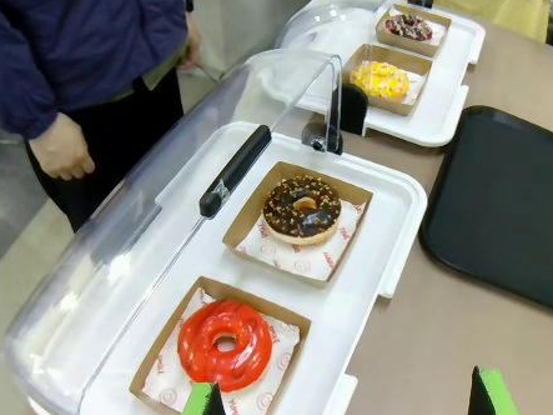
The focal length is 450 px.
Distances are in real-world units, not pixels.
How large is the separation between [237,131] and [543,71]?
72.8cm

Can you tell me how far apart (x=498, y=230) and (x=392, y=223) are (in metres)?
0.145

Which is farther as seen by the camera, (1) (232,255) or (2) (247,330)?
(1) (232,255)

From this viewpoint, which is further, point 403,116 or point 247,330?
point 403,116

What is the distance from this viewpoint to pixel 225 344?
44.0cm

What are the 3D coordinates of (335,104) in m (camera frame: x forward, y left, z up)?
(0.534, -0.069, 0.125)

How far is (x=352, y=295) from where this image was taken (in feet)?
1.603

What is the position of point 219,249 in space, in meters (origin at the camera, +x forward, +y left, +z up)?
(0.531, 0.068, -0.049)

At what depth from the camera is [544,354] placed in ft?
1.406

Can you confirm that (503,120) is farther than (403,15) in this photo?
No

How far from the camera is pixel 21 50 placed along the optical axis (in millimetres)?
530

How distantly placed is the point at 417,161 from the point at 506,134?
17.8cm

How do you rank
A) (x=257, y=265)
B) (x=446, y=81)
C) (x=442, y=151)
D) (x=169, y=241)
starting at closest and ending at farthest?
(x=169, y=241)
(x=257, y=265)
(x=442, y=151)
(x=446, y=81)

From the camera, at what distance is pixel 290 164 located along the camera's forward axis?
0.574m

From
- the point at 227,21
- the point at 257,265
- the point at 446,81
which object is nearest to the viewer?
the point at 257,265

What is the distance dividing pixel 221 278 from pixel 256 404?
15.2 centimetres

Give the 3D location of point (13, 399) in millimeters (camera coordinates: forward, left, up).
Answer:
(1262, 913, -621)

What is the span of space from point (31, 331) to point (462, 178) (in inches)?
21.97

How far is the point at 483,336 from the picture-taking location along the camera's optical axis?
1.480 feet

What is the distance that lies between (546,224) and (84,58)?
27.75 inches

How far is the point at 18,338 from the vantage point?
12.67 inches

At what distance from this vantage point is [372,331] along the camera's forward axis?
1.532ft

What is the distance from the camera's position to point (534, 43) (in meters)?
0.872
